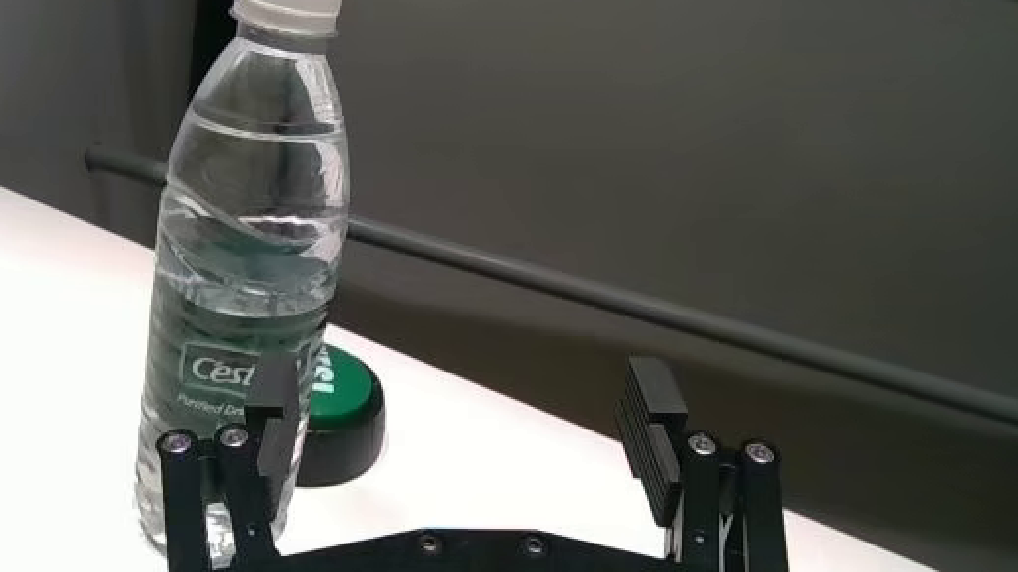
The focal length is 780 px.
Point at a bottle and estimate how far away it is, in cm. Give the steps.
Pixel: (254, 203)
Endpoints: (157, 241), (336, 266)
Size in pixels = sqrt((336 - 157)^2 + (266 - 241)^2) = 181 px
Real size: about 5.8 cm
Distance = focal length * real size / size in pixels = 780 * 5.8 / 181 = 25.0 cm
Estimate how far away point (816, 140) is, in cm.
79.7
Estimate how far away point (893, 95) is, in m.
0.765
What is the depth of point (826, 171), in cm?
80.7
